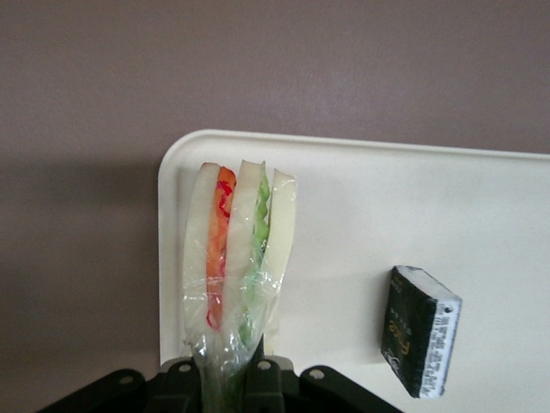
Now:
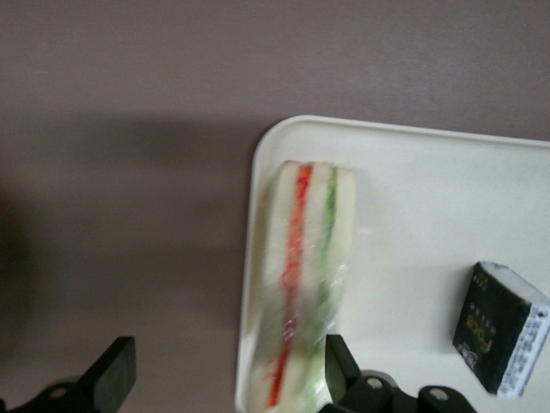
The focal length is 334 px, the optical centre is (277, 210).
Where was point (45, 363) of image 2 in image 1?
out of view
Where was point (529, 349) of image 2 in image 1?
[442, 346]
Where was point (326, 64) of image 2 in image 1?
[225, 80]
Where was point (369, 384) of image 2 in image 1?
on the gripper
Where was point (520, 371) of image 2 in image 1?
[437, 370]
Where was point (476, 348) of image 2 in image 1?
[397, 352]
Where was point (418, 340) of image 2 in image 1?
[347, 351]
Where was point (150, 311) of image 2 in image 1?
[57, 349]
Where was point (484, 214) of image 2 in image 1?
[393, 219]
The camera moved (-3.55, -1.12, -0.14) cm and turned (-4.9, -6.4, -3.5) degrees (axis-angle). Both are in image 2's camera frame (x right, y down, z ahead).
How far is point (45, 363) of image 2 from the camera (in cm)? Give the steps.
Same point in image 1: out of view, so can't triangulate
Depth by eye ≈ 28.5 cm
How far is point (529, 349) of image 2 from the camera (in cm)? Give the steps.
Same point in image 1: (442, 346)
Lens distortion: small
Without the rotation = (442, 346) rotated by (4.9, 6.4, 3.5) degrees = (477, 332)
Disparity in x = 477 - 529 = -52 px
Pixels from centre = 477 - 277 = 200 px
Depth = (focal length * move right - pixels from centre * move ahead) / disparity = (334 * (-3.55) - 200 * (-0.14)) / (-52) = (-1185.7 - (-28)) / (-52) = -1157.7 / (-52) = 22.3 cm
